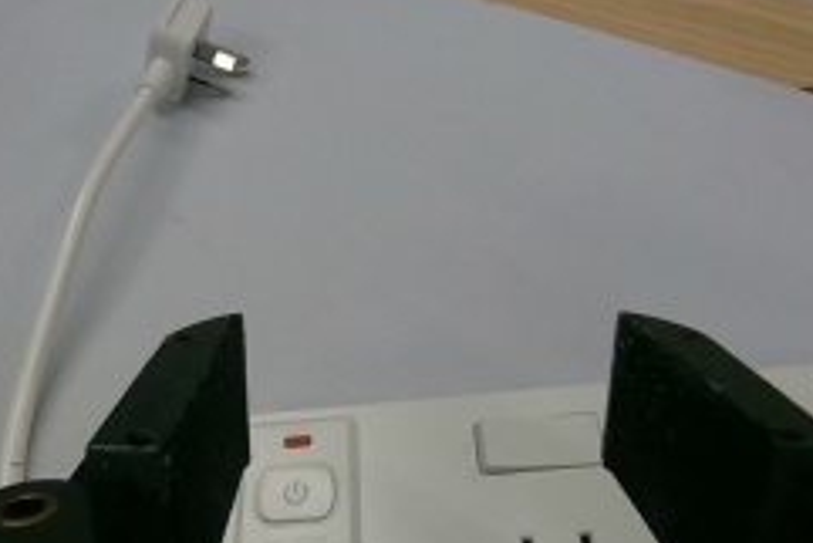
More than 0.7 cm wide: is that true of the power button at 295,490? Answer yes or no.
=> yes
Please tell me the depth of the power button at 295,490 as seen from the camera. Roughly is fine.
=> I'd estimate 17 cm.
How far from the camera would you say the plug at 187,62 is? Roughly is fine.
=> The plug at 187,62 sits about 29 cm away.
